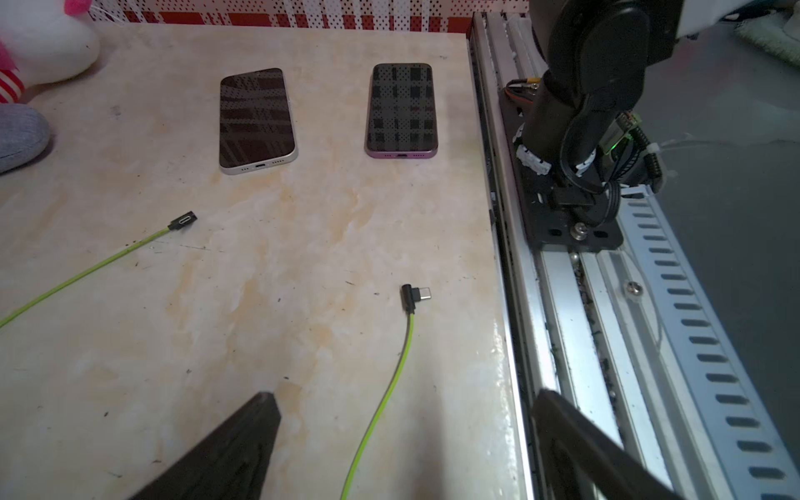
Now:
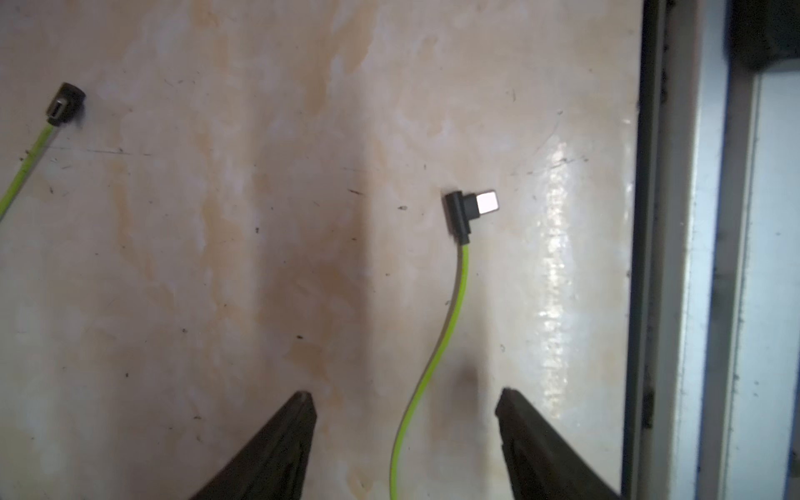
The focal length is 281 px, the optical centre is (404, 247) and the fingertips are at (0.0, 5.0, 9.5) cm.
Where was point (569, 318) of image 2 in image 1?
[475, 367]
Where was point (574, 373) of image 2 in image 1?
[482, 407]
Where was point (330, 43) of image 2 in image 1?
[349, 216]
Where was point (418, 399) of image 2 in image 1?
[371, 433]
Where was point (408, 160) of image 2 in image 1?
[383, 270]
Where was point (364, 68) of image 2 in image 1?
[365, 227]
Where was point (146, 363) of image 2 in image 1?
[134, 402]
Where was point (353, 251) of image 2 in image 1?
[341, 317]
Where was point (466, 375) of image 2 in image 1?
[410, 409]
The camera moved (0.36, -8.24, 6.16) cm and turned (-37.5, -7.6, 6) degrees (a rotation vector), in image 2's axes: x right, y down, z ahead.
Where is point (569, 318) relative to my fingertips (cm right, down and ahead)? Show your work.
Match in image 1: (475, 367)
Lens distortion: small
Corrected for the turn = (475, 367) rotated by (37.5, 7.6, -6) degrees = (516, 166)
Parallax in y = 166 - 318 = -152 px
Pixels from centre = 166 - 247 = -81 px
Depth = (focal length * move down - pixels from centre * move ahead) / parallax = (281 * (-8.24) - (-81) * 6.16) / (-152) = (-2315.44 - (-498.96)) / (-152) = -1816.48 / (-152) = 12.0 cm
Right of the camera = (x - centre x) * depth / focal length = (569 - 404) * 12.0 / 281 = 7.0 cm
Down from the camera = (y - centre y) * depth / focal length = (318 - 247) * 12.0 / 281 = 3.0 cm
From the fingertips = (right, down, depth) - fingertips = (7.0, 3.0, 12.0) - (0.0, 5.0, 9.5) = (7.0, -2.0, 2.5) cm
Between the fingers? no
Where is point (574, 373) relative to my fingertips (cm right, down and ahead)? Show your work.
Match in image 1: (482, 407)
Lens distortion: small
Corrected for the turn = (482, 407) rotated by (37.5, 7.6, -6) degrees = (519, 201)
Parallax in y = 201 - 373 = -172 px
Pixels from centre = 201 - 247 = -46 px
Depth = (focal length * move down - pixels from centre * move ahead) / parallax = (281 * (-8.24) - (-46) * 6.16) / (-172) = (-2315.44 - (-283.36)) / (-172) = -2032.08 / (-172) = 11.8 cm
Right of the camera ≈ 7.1 cm
Down from the camera ≈ 5.0 cm
From the fingertips = (right, down, depth) - fingertips = (7.1, 5.0, 11.8) - (0.0, 5.0, 9.5) = (7.1, 0.0, 2.3) cm
Between the fingers? no
